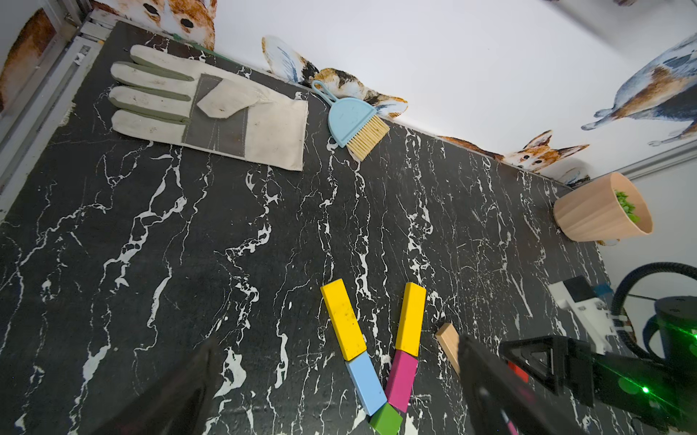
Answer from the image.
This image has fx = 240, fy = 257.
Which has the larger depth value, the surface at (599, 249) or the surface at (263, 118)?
the surface at (599, 249)
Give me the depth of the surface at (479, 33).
373 millimeters
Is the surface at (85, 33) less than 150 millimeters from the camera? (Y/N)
N
